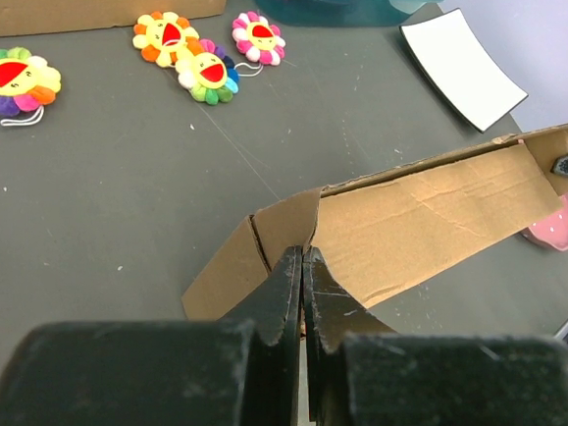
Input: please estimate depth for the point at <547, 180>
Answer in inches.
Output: approx. 11.5 inches
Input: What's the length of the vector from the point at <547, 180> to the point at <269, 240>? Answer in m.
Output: approx. 0.248 metres
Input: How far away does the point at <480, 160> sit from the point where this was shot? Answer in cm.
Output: approx. 26.5 centimetres
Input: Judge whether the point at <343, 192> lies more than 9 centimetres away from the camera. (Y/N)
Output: Y
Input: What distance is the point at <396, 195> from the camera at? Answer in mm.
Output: approx. 218 millimetres
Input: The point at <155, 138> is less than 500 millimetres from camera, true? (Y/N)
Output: Y
